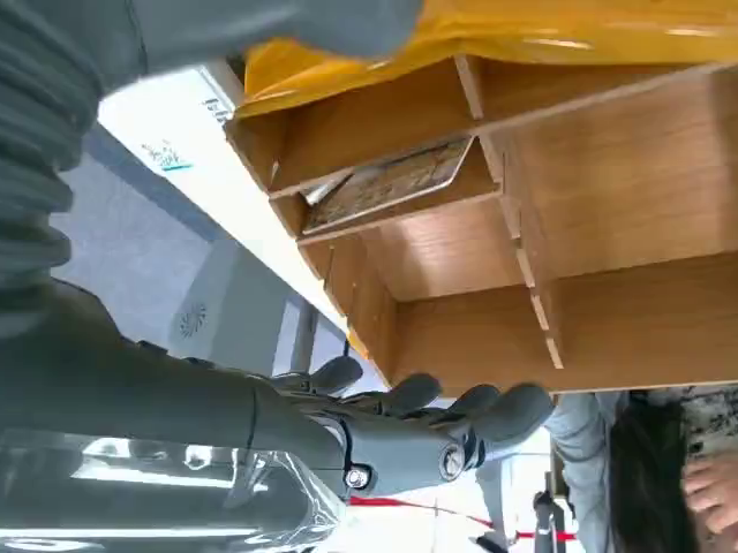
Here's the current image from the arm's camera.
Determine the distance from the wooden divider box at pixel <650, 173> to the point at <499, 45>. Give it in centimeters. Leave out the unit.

9.9

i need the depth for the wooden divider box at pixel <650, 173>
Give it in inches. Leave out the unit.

8.1

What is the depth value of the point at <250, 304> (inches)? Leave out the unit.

48.6

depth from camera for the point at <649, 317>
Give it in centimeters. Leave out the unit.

22.4

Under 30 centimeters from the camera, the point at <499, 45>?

yes

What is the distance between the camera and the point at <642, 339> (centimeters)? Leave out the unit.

22.1

